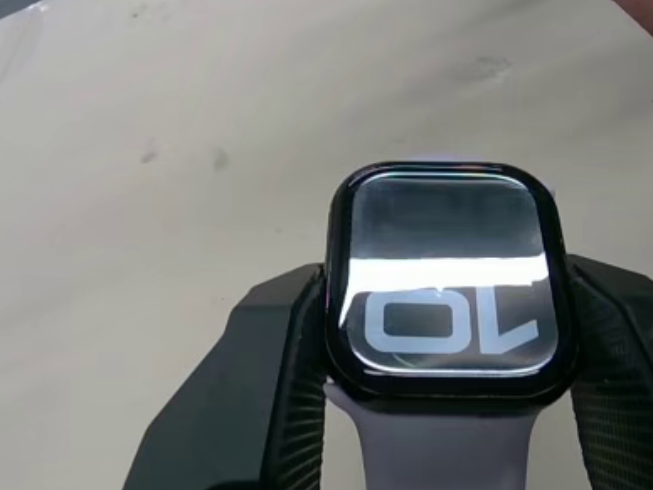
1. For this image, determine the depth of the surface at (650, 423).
6.4 centimeters.
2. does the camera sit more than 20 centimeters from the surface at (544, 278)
No.
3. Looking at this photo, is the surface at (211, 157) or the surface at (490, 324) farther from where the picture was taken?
The surface at (211, 157).
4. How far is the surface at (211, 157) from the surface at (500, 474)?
32.3 centimeters.
